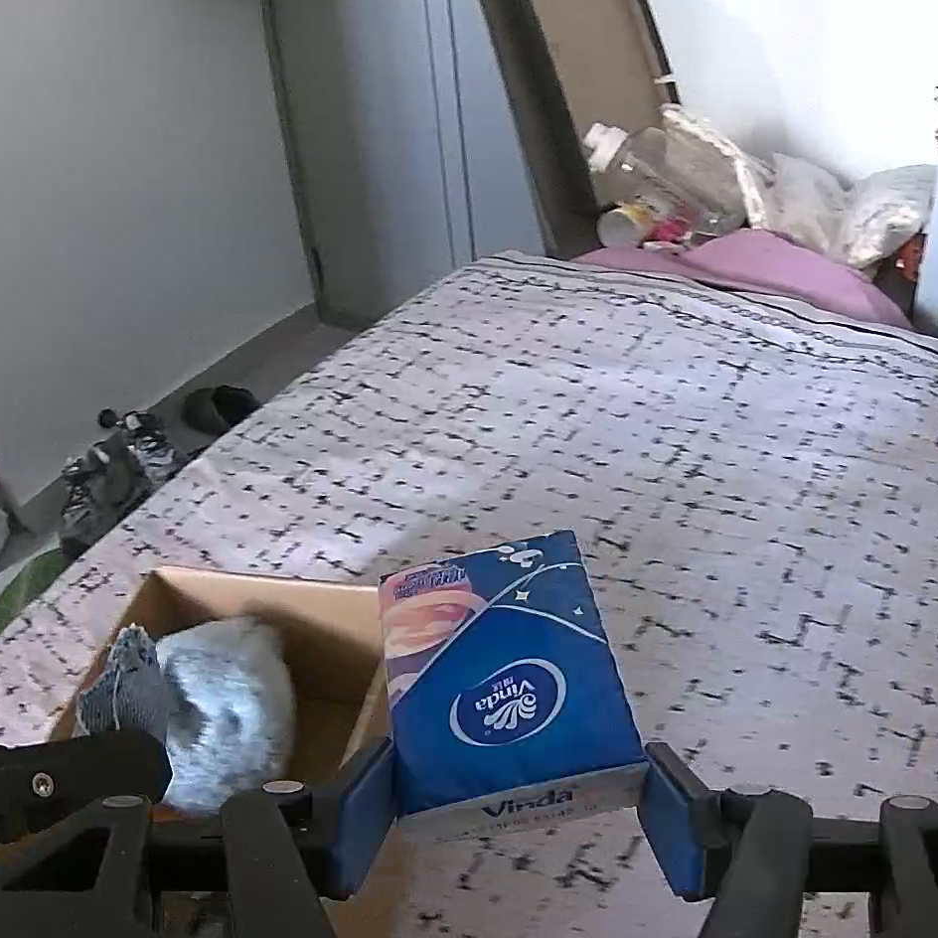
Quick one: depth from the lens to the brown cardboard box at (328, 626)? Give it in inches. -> 13 inches
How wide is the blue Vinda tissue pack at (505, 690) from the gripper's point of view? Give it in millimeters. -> 43 millimeters
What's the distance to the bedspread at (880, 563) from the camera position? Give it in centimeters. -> 41 centimeters
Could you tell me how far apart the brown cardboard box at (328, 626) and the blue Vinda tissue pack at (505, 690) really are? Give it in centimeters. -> 22 centimeters
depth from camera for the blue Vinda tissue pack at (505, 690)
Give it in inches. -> 5 inches
